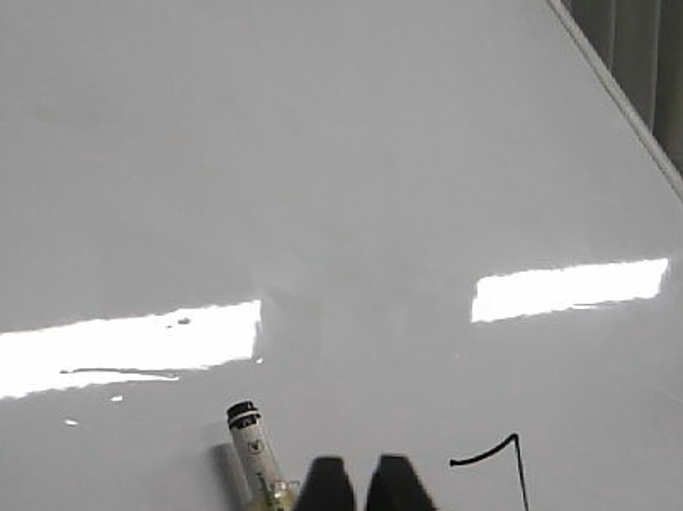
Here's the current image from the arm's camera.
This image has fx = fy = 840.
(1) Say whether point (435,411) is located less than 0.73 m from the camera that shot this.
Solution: Yes.
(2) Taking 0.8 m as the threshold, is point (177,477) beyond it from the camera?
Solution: No.
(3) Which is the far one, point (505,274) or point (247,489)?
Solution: Point (505,274).
